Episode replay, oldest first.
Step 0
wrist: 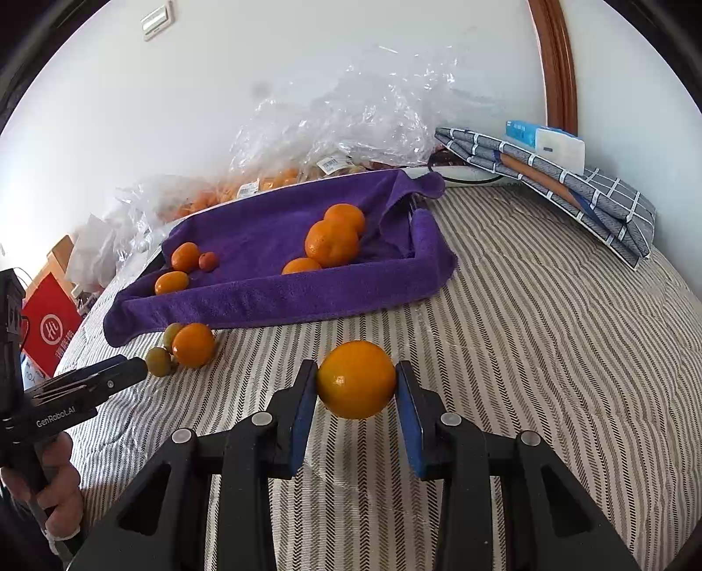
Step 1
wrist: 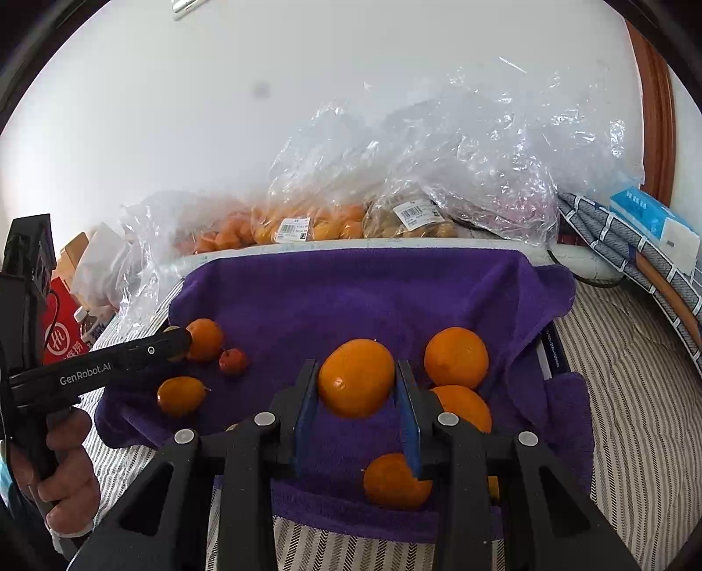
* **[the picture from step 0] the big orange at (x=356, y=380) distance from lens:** 4 inches
